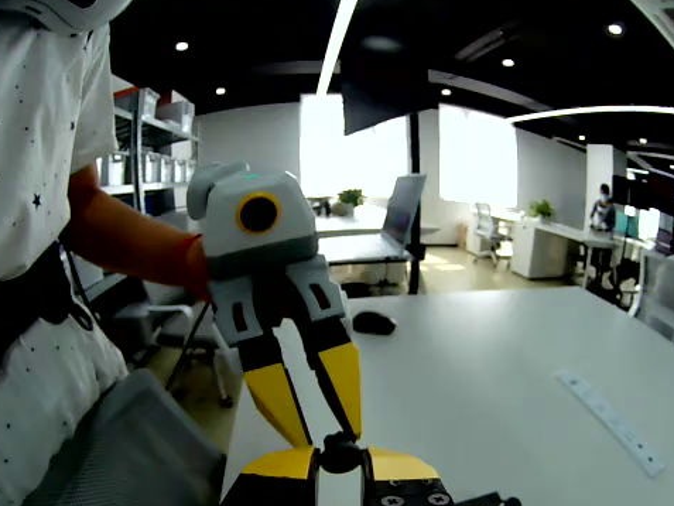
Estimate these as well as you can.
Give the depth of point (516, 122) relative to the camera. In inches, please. 173.4 in
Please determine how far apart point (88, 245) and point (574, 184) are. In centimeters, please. 681.8 cm
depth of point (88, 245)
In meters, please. 0.286 m
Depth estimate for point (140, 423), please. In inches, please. 8.9 in
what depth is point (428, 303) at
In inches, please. 30.6 in
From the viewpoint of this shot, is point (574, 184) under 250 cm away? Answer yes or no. no
